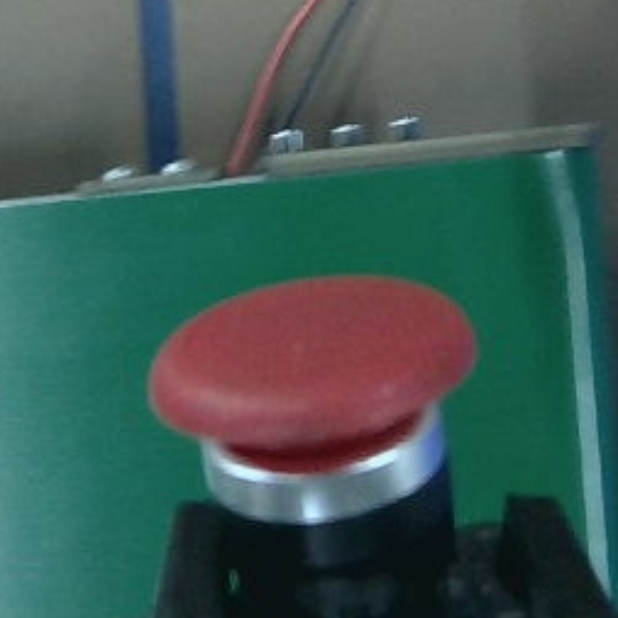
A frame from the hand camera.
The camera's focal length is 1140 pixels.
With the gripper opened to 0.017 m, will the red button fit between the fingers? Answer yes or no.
No
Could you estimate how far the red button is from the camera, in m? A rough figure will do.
From where the picture was taken, the red button is about 0.14 m away.
